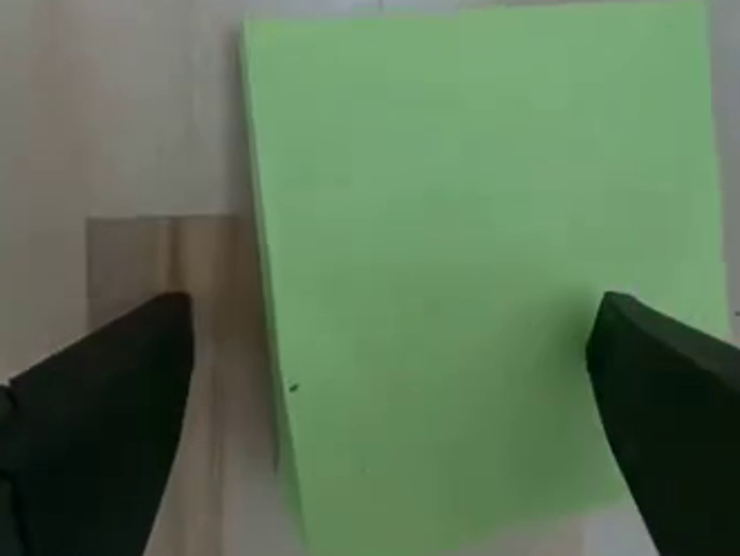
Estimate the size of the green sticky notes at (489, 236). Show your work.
True span ~ 7.7 cm
Edge pixels: (472, 13), (512, 522)
Span in the image = sqrt((512 - 472)**2 + (522 - 13)**2) = 511 px
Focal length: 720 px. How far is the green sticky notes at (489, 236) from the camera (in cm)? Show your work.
Distance from the camera = focal length * true span / span in the image = 720 * 7.7 / 511 = 10.8 cm
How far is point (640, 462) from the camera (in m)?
0.091
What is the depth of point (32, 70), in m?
0.094
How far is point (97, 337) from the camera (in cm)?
8.6
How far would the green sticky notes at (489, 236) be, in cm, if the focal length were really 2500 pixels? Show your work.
Distance from the camera = focal length * true span / span in the image = 2500 * 7.7 / 511 = 37.7 cm
